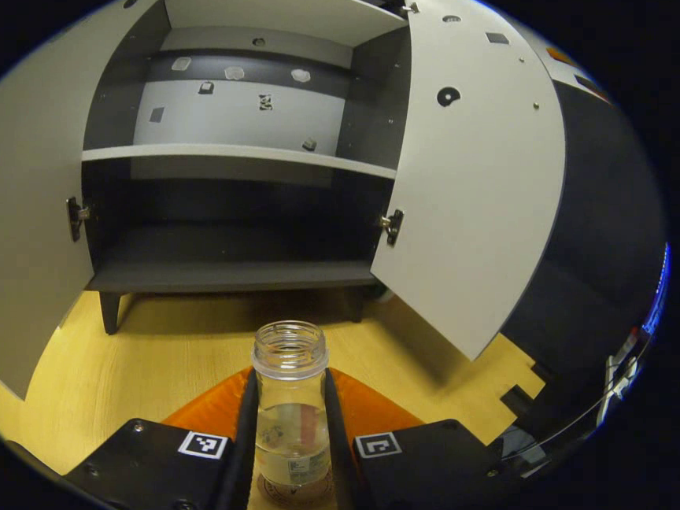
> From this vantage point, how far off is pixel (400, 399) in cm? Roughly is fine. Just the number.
30
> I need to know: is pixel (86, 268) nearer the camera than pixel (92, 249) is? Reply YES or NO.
YES
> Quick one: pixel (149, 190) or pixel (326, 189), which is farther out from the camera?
pixel (326, 189)
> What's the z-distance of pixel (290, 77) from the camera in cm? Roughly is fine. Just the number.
44
